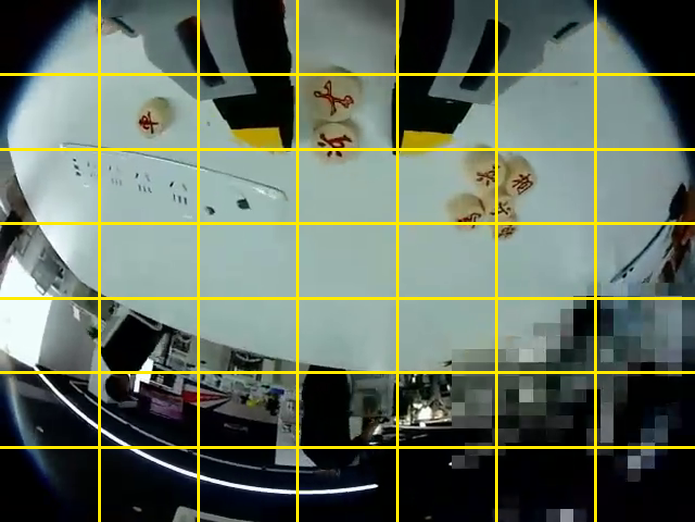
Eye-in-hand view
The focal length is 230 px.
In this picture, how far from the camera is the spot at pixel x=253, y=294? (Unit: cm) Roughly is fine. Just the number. 29
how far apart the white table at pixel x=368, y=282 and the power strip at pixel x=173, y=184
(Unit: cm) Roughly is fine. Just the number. 21
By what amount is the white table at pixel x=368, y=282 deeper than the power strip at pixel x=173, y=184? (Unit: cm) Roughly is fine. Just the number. 10
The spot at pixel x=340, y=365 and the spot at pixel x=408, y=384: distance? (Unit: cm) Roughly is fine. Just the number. 420
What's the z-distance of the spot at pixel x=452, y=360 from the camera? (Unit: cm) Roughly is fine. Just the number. 61
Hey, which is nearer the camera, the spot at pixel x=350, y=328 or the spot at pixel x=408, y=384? spot at pixel x=350, y=328
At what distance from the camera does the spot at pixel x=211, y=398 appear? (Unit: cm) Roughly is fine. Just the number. 353
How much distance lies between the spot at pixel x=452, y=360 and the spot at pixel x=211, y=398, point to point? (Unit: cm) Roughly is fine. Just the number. 498
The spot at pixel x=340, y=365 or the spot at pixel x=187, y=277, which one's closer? spot at pixel x=187, y=277
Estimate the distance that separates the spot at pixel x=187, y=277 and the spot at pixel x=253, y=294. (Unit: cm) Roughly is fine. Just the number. 10
